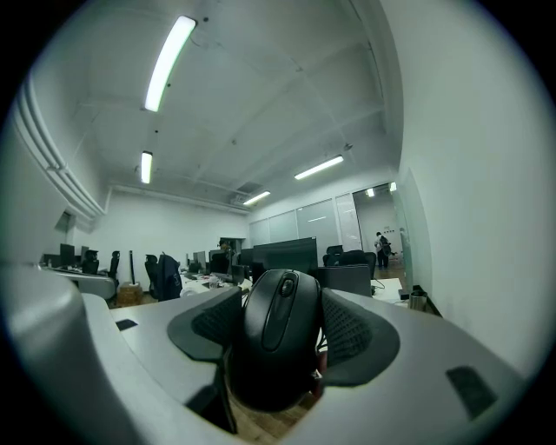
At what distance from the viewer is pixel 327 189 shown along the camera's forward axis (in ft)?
12.77

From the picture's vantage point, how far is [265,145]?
11.031ft

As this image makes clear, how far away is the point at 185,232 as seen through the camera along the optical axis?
4.35 meters

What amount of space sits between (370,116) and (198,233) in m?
6.80

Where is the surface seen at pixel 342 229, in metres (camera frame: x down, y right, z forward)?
(0.166, 1.702, 3.468)

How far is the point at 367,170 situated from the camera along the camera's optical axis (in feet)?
10.42

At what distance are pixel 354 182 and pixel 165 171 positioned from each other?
5.88 metres

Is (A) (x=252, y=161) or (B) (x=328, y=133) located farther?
(A) (x=252, y=161)

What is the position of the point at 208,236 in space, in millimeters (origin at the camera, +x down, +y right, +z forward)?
(534, -2991, 5036)

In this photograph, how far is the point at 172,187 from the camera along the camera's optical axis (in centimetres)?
394.2

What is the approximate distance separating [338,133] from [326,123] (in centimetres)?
57.2

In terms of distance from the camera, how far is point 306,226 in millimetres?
4270

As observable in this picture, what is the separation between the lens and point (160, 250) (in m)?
3.58

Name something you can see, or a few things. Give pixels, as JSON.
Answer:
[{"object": "mouse", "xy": [281, 335]}]

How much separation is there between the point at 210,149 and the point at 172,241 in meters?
3.44

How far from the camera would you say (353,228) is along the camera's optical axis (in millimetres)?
3292

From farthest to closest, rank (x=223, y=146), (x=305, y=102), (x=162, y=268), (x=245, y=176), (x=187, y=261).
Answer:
(x=245, y=176), (x=187, y=261), (x=223, y=146), (x=305, y=102), (x=162, y=268)

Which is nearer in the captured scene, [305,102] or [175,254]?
[305,102]
